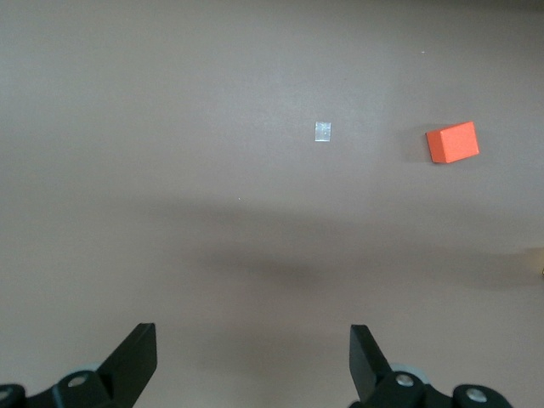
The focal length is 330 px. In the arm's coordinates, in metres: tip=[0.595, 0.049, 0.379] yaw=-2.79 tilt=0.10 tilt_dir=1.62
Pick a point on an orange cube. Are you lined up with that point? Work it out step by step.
Orange cube: pixel (452, 144)
Going straight down, the gripper lands at: (275, 202)
Gap right in the image ~ 0.260 m
Gap up in the image ~ 0.091 m
Image right, in the arm's axes = (cos(yaw), sin(yaw)) = (cos(-2.79), sin(-2.79)) = (-0.939, -0.344)
Image up, in the arm's axes = (-sin(yaw), cos(yaw)) = (0.344, -0.939)
Move = gap right * image right + gap up * image up = 0.260 * (-0.939, -0.344) + 0.091 * (0.344, -0.939) = (-0.213, -0.175) m
New position = tip + move = (0.595, 0.049) + (-0.213, -0.175) = (0.382, -0.126) m
Distance to move = sqrt((-0.213)**2 + (-0.175)**2) = 0.276 m
Lined up (within 0.02 m)? 0.276 >= 0.02, so no
